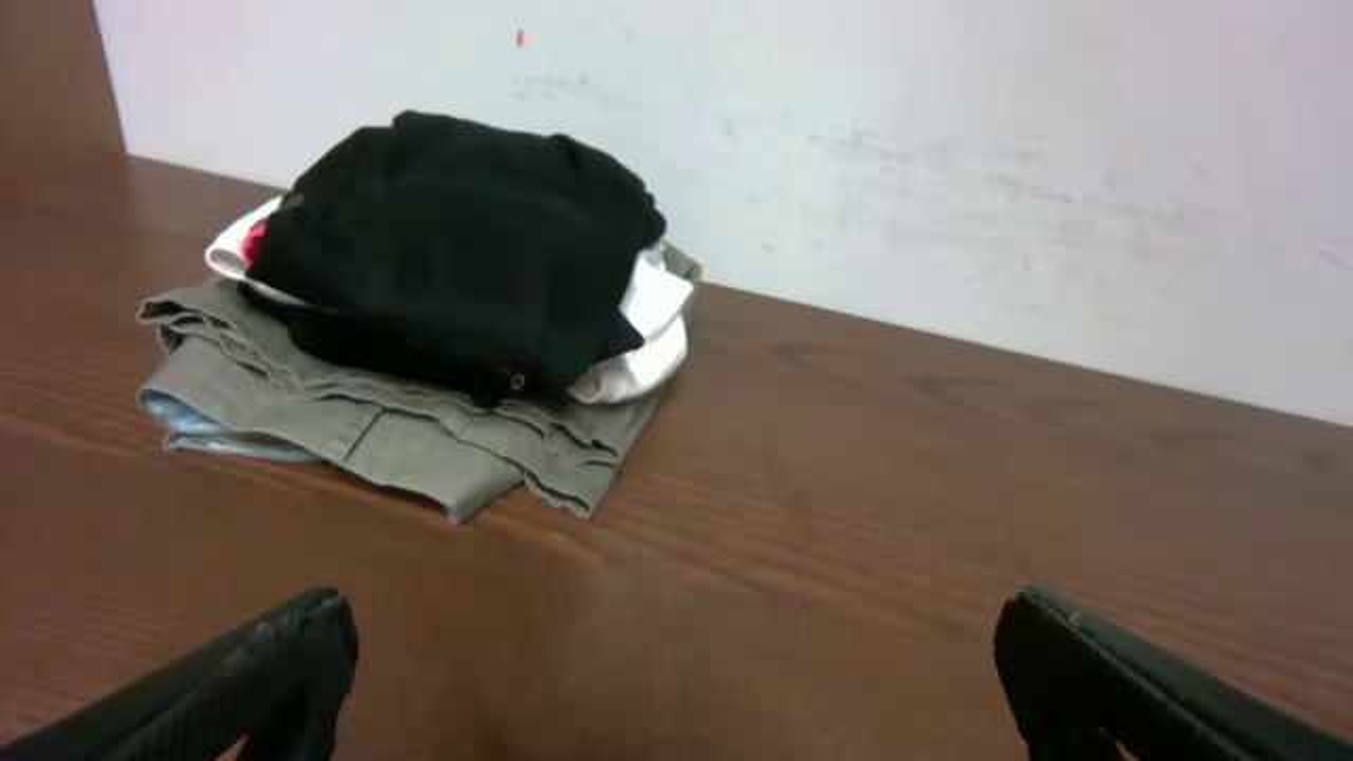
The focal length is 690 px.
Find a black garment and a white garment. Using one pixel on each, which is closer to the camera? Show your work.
Black garment: pixel (457, 233), depth: about 30.2 cm
White garment: pixel (631, 373), depth: about 37.4 cm
Comparison: 30.2 < 37.4
Closer to the camera: black garment
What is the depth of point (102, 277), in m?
0.439
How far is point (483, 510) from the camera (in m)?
0.334
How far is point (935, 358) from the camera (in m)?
0.575
